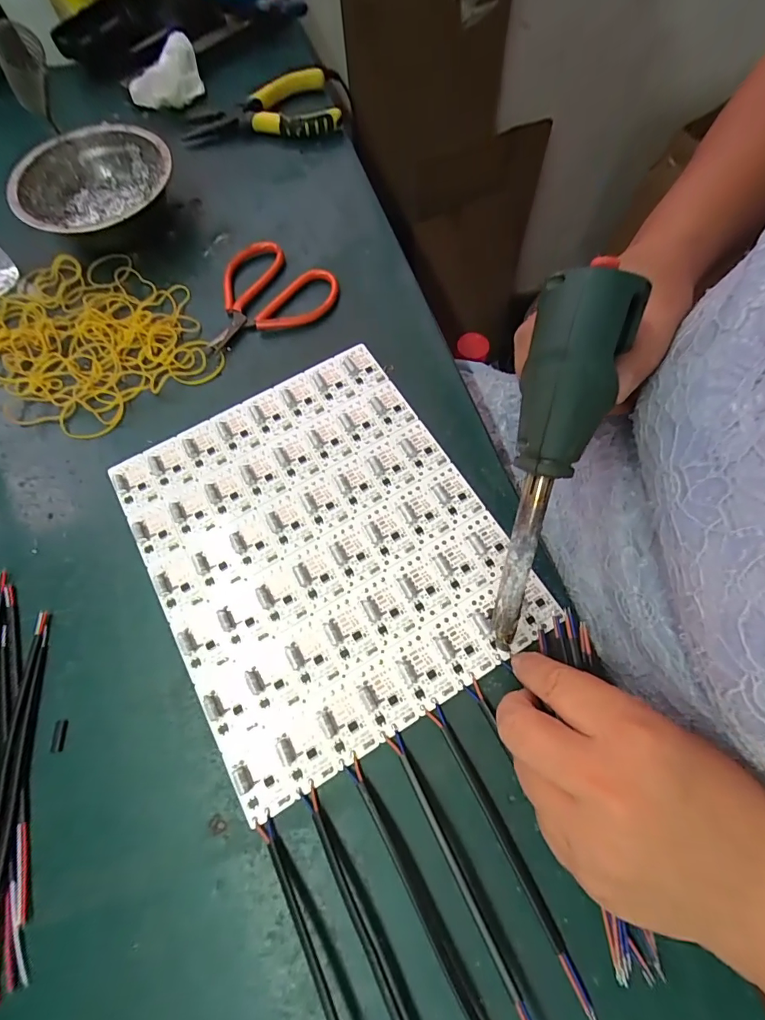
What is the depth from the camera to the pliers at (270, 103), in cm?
39.4
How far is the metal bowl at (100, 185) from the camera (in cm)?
35.8
